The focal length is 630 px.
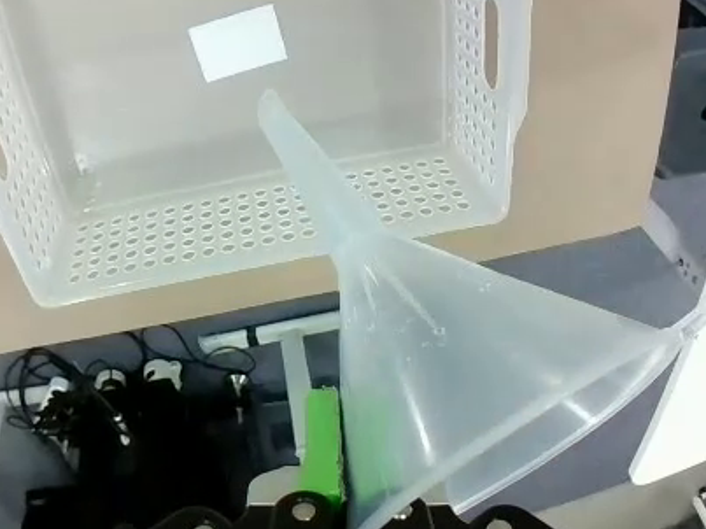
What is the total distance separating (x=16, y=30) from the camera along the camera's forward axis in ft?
1.04

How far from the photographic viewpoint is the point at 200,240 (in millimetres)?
376

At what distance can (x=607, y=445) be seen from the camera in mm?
2650

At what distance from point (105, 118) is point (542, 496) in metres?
2.93

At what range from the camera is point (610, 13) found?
391 mm

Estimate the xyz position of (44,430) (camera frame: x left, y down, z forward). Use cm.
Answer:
(97.8, 52.8, 180.6)

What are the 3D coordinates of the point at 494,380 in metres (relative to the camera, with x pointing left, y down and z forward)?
(-0.026, 0.021, 0.114)

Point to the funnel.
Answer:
[498, 345]

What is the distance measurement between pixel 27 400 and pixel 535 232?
180.6cm

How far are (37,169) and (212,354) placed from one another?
1497 mm

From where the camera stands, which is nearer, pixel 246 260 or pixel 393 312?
pixel 393 312

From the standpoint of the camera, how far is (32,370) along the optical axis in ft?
5.71

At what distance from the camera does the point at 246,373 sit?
182.9cm

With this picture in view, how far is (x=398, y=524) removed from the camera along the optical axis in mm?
98

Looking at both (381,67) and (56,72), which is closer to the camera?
(56,72)

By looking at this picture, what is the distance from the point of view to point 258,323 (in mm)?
1790

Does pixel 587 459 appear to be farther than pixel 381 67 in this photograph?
Yes

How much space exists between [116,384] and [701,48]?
1696 millimetres
